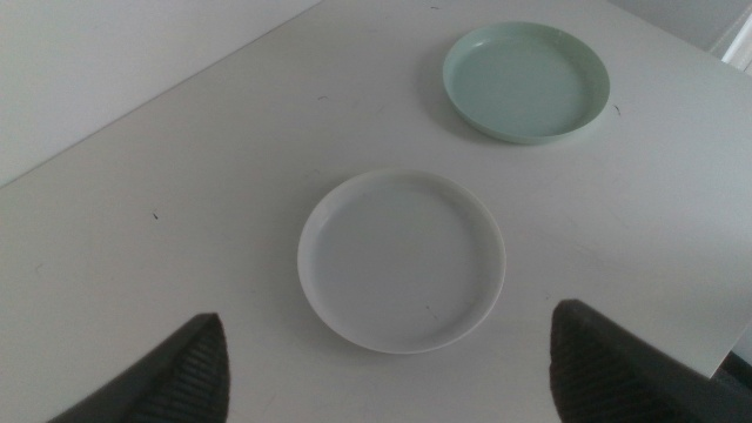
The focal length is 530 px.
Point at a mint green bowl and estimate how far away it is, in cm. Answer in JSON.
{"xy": [525, 75], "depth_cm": 67.4}
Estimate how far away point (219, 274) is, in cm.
51.4
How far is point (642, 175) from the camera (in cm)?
56.9
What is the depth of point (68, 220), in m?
0.54
